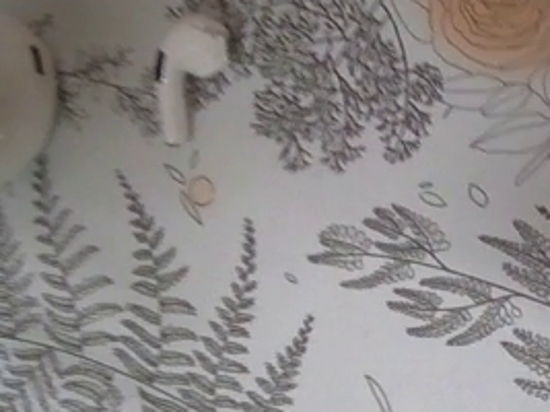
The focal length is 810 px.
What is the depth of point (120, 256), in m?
0.209
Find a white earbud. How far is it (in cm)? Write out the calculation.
Pixel: (192, 50)
Endpoints: (160, 121), (211, 19)
Size in the image = sqrt((211 - 160)^2 + (121 - 19)^2) = 114 px
True size ≈ 2.8 cm
Distance = focal length * true size / size in the image = 810 * 2.8 / 114 = 19.9 cm
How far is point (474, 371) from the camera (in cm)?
16.8
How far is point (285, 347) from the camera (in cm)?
18.7
